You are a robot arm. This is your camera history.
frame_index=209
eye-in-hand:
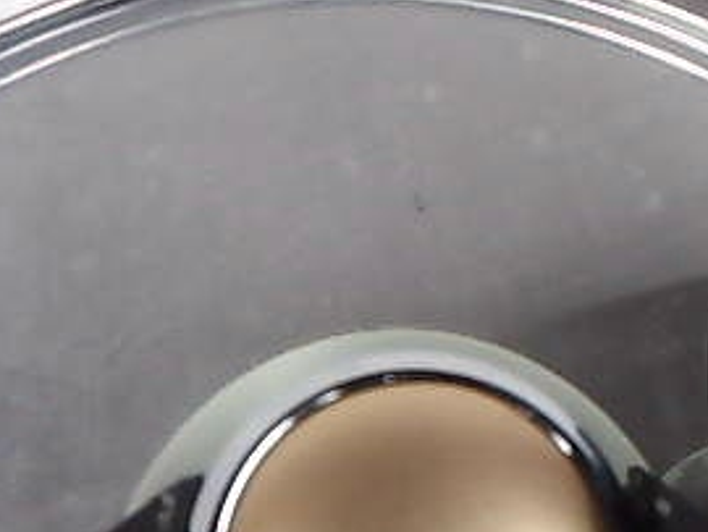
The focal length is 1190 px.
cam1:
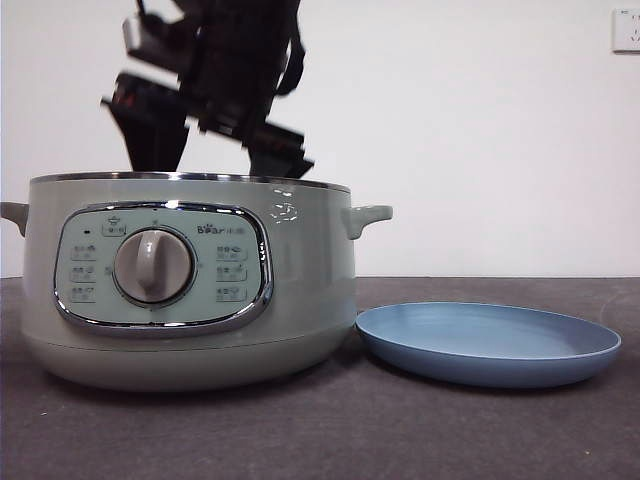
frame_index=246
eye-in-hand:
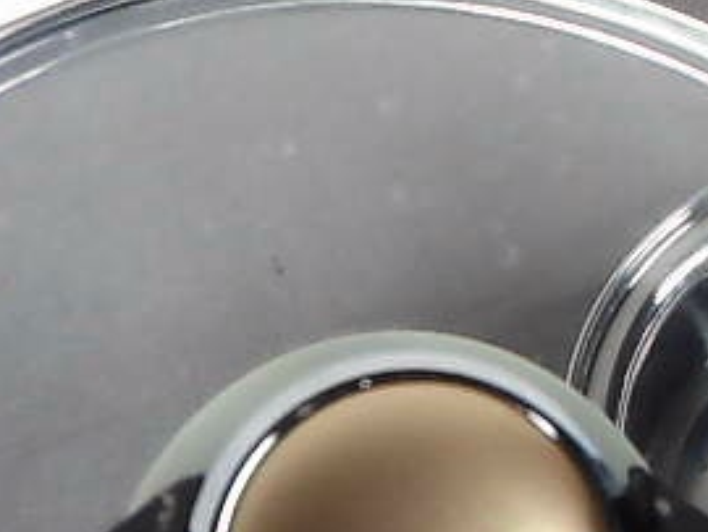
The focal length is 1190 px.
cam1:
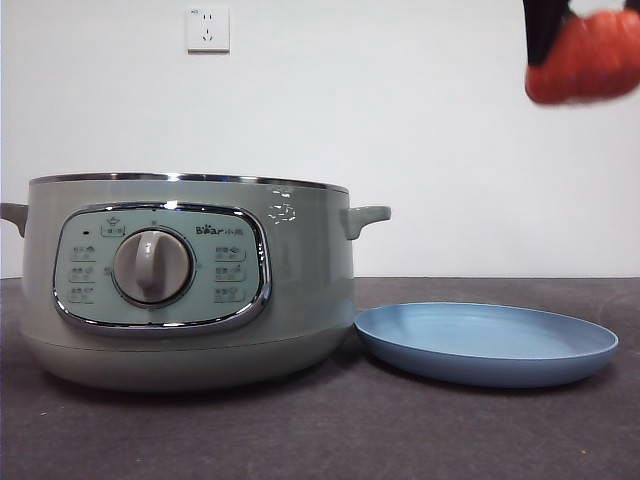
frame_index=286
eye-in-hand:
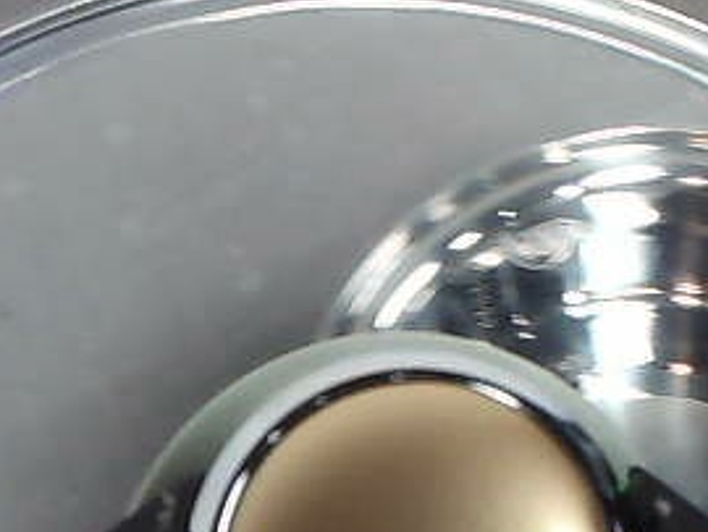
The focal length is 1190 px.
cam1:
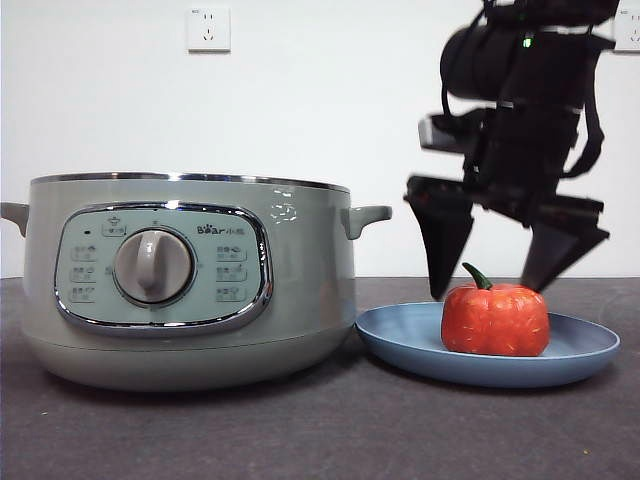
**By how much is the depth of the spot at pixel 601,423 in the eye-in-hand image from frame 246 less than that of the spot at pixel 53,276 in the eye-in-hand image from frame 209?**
0.631 meters

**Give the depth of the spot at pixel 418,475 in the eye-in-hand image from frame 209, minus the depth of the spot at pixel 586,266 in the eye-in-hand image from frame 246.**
-0.481 meters

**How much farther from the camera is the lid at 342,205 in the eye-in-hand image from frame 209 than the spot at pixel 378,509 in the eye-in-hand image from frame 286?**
0.580 meters

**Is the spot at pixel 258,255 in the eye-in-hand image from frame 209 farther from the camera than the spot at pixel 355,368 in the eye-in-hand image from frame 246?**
yep

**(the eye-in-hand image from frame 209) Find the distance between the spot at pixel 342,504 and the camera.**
0.110 meters

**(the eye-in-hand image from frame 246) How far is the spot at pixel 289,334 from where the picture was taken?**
0.631 meters

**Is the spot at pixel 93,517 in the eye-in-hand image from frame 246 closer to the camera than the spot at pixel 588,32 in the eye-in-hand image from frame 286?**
nope

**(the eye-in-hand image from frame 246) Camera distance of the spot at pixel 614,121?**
0.638 meters

